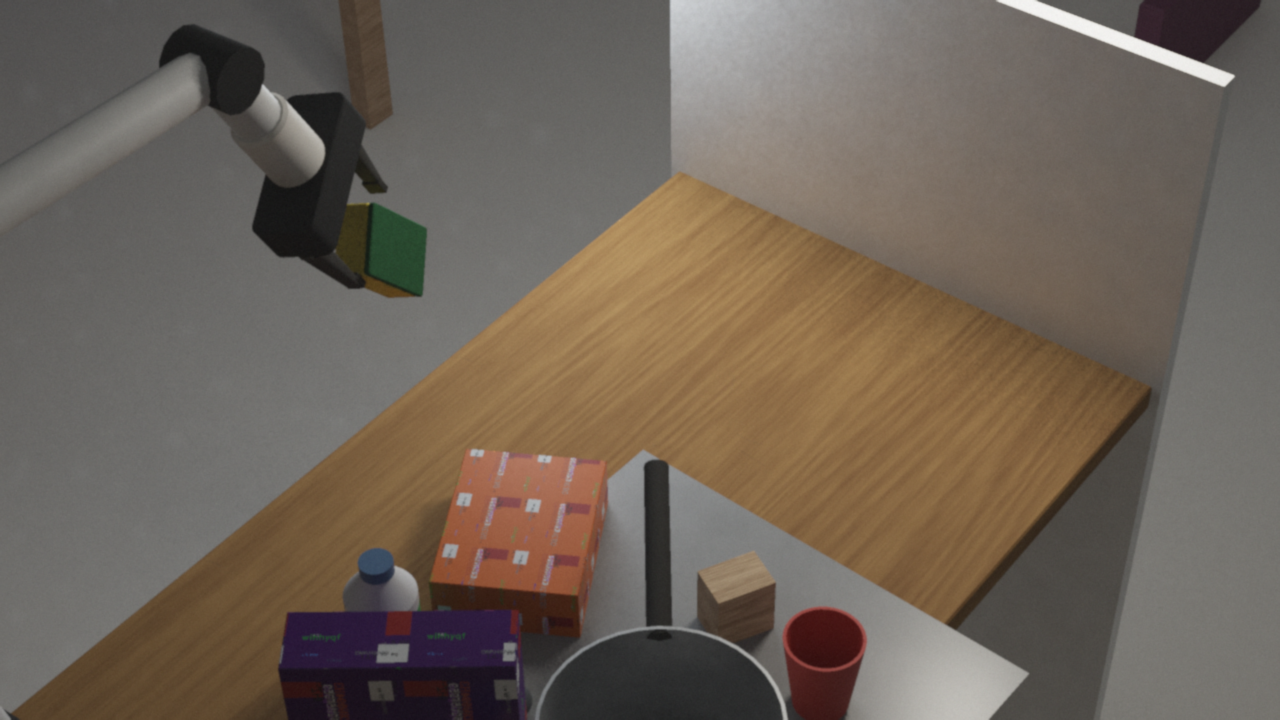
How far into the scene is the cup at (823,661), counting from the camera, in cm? 184
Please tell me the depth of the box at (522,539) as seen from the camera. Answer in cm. 191
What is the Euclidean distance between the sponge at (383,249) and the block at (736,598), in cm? 43
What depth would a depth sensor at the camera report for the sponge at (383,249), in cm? 185
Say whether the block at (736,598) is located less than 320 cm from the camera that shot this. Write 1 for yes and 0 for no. 1
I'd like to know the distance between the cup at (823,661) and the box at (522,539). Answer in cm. 29
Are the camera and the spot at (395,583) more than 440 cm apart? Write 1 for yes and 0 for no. 0
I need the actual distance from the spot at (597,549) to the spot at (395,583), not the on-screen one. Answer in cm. 24
